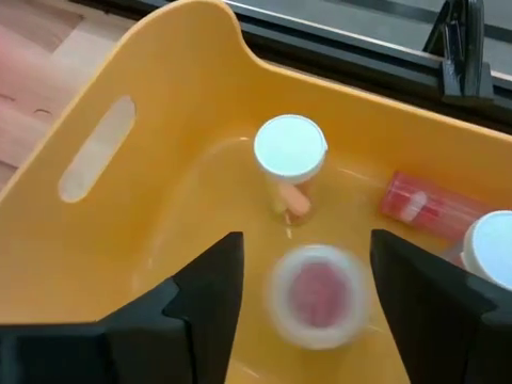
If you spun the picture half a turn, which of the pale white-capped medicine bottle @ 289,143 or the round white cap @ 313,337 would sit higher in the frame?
the round white cap
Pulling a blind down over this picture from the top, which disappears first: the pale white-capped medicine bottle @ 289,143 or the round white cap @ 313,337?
the pale white-capped medicine bottle
